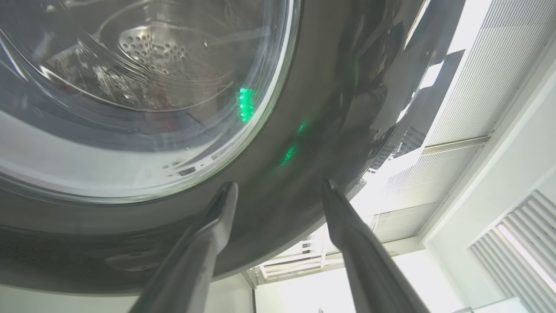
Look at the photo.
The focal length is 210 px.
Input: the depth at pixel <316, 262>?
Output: 214 centimetres
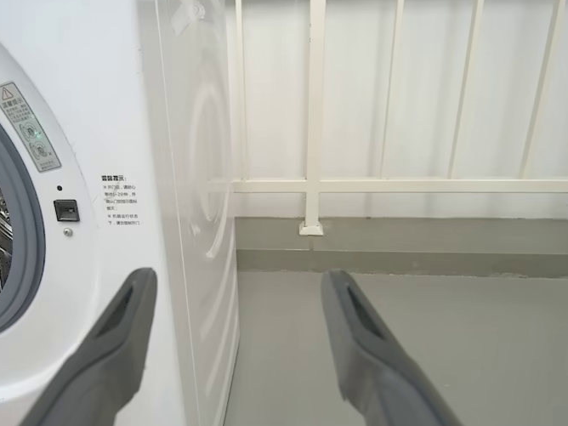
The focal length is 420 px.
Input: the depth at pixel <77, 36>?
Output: 29 centimetres
